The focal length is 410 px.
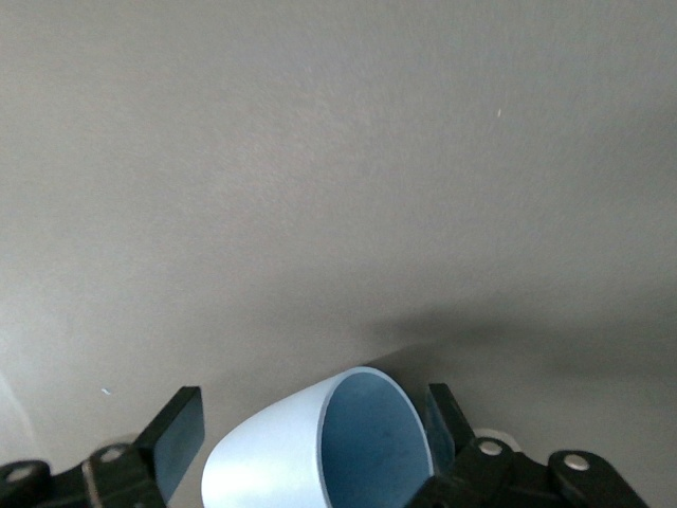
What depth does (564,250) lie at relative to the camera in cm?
16.1

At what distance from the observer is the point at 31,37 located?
0.25m

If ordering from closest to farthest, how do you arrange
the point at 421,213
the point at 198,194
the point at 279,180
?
the point at 421,213
the point at 279,180
the point at 198,194

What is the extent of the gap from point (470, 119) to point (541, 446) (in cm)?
14.9

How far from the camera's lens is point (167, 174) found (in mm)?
234

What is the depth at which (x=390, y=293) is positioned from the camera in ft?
0.65

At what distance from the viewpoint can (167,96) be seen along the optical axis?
219mm

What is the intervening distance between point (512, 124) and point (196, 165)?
0.16 meters

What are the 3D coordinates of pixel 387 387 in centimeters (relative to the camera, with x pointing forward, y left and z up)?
(20.0, -2.2, -6.3)

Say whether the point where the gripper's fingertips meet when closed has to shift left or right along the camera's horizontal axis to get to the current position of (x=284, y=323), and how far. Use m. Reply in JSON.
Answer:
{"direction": "left", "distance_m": 0.022}

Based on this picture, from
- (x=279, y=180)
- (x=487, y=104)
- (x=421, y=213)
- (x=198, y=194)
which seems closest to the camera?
(x=487, y=104)

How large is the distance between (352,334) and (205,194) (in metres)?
0.11

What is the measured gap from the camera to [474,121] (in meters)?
0.16

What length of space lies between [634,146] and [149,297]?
0.27 m

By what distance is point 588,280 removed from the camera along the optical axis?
0.525 ft

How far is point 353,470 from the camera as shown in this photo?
20.9cm

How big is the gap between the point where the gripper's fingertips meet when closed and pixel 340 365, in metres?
0.06

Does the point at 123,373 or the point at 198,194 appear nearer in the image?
the point at 198,194

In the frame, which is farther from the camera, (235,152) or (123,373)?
(123,373)

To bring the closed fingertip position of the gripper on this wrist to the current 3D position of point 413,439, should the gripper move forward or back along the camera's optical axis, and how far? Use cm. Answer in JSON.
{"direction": "forward", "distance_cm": 3.2}

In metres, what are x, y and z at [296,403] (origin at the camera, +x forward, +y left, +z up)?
(0.182, 0.020, -0.064)

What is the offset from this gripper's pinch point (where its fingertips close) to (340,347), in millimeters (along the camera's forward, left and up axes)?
(54, -9, 15)

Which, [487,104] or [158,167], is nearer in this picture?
[487,104]

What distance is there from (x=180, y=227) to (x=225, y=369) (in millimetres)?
94

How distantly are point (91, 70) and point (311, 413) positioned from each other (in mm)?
228

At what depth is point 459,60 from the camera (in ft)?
0.52

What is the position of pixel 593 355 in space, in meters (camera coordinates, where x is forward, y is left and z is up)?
(0.167, -0.104, -0.040)
